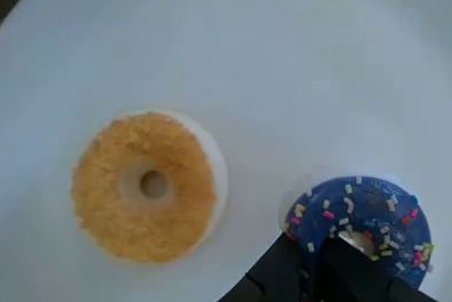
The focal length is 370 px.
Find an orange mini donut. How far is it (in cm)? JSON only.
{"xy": [145, 195], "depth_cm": 11.3}
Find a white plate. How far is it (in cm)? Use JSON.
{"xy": [356, 68], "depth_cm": 14.3}
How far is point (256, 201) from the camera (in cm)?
13.8
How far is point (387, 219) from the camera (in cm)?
9.2
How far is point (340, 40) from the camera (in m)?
0.14
